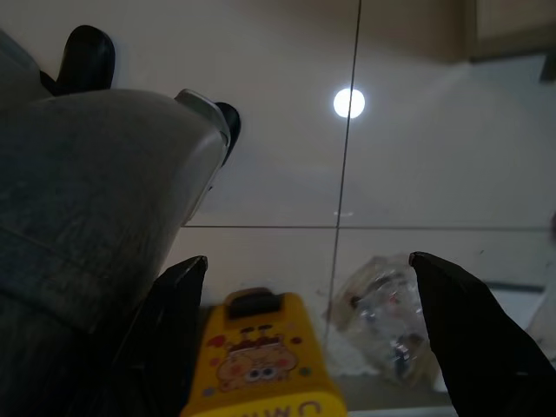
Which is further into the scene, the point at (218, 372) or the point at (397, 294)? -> the point at (397, 294)
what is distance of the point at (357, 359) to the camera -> 70.7 cm
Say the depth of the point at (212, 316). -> 64.0 cm
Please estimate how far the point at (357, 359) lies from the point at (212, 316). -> 30.7 cm
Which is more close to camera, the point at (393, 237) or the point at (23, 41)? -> the point at (23, 41)
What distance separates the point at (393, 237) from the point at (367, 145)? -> 17.8 cm
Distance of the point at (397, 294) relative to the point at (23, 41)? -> 73.2 cm
